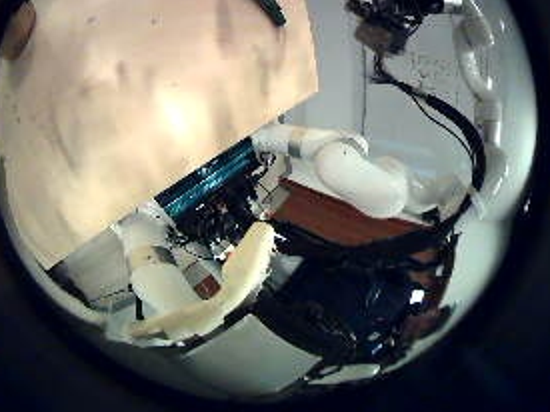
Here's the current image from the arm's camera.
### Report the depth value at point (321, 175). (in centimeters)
Somewhere near 29.9 cm.

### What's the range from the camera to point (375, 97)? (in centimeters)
I'd say 74.1 cm.

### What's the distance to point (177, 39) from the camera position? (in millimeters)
About 115 mm.

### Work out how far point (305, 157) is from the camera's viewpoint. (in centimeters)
About 38.9 cm from the camera.

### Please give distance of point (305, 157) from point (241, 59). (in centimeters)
Best guess: 30.4 cm.

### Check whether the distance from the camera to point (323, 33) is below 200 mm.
no

